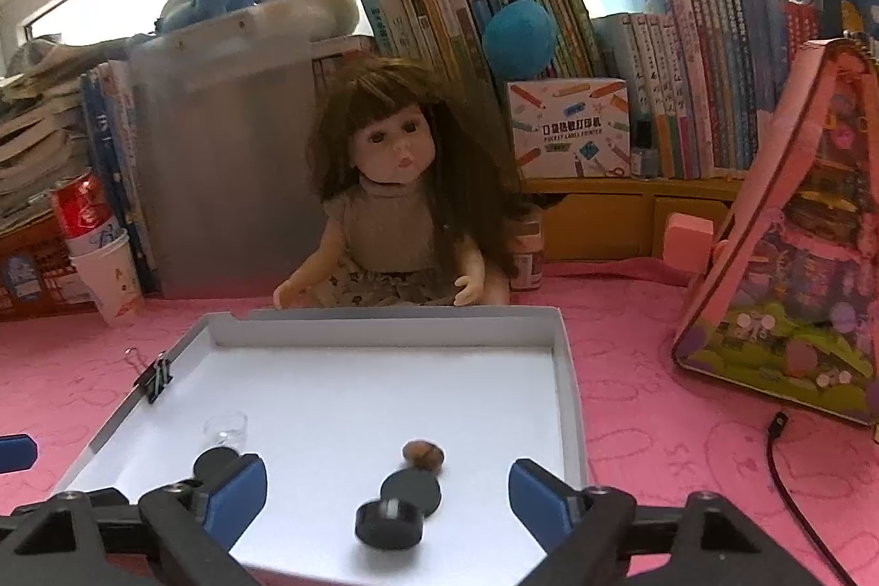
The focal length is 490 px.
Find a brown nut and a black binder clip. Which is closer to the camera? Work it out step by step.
Brown nut: at (421, 453), depth ≈ 27.3 cm
Black binder clip: at (153, 379), depth ≈ 34.2 cm
Compare the depths: 27.3 < 34.2
Answer: brown nut
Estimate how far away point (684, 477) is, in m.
0.240
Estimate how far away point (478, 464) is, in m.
0.277
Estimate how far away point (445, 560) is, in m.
0.227
